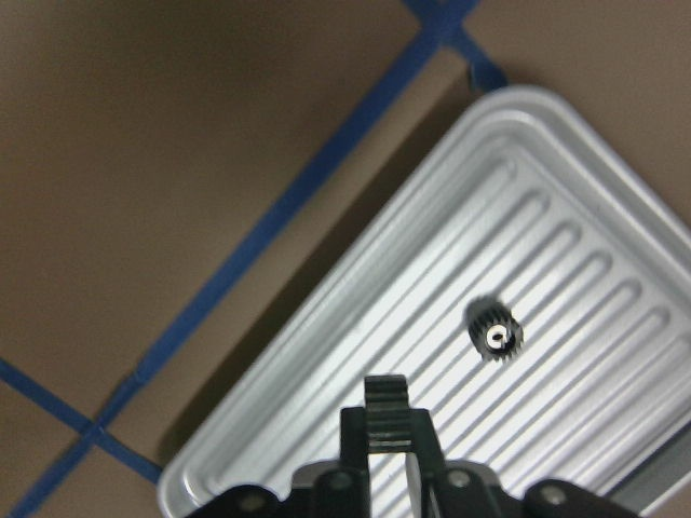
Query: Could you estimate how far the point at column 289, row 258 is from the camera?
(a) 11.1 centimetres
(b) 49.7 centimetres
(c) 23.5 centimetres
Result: (c)
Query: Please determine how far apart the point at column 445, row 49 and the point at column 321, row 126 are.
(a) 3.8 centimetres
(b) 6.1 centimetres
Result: (b)
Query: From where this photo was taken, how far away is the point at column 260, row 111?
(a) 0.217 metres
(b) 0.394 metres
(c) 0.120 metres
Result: (a)
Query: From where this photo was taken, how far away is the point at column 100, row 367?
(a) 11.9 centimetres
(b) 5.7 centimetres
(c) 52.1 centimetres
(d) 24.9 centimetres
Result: (d)
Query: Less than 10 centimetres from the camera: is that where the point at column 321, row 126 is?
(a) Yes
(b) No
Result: (b)
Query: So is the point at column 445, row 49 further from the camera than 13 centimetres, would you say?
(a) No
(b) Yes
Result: (b)
